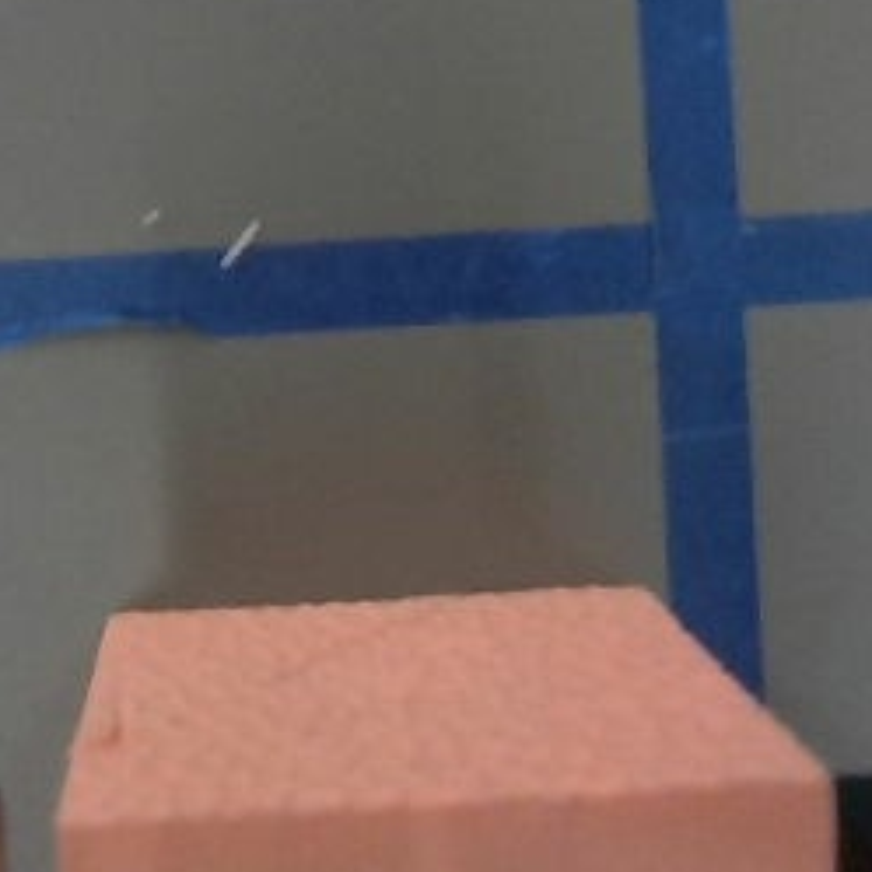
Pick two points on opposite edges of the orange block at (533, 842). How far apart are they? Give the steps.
Physical size ≈ 5.7 cm
Endpoints: (57, 842), (835, 842)
Size in the image = 835 − 57 = 778 px
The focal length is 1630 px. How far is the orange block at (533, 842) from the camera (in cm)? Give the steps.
Depth = focal length × physical size ÷ size in the image = 1630 × 5.7 ÷ 778 = 11.9 cm
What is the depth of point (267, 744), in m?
0.133
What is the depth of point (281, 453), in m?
0.177
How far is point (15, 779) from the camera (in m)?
0.178
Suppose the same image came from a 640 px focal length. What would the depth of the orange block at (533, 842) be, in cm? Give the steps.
Depth = focal length × physical size ÷ size in the image = 640 × 5.7 ÷ 778 = 4.7 cm
